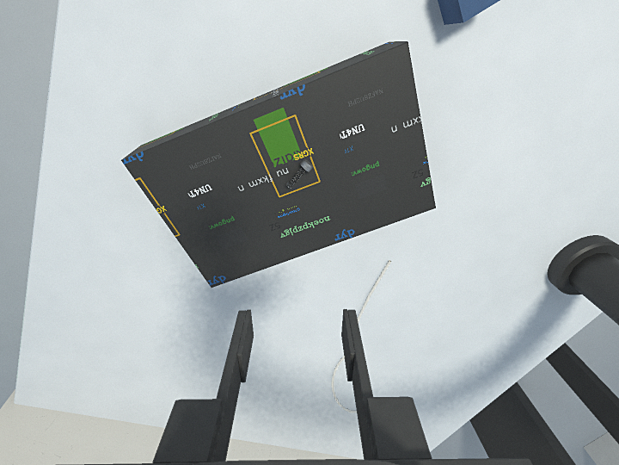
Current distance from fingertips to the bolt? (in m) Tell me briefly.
The bolt sits 0.174 m from the gripper's fingertips.
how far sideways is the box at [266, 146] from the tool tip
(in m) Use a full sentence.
The lateral shift required before the jaws line up with the box at [266, 146] is 0.029 m left.
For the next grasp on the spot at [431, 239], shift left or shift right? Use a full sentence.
To grasp the spot at [431, 239], the jaws have to slide right.
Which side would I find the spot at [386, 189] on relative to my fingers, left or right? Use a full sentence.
In the photo, the spot at [386, 189] is found to the right of the gripper.
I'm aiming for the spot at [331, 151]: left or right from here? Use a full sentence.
With the gripper as reference, the spot at [331, 151] sits to the right.
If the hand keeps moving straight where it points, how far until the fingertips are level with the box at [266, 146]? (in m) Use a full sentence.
To be level with the box at [266, 146], the gripper must still advance 0.180 m.
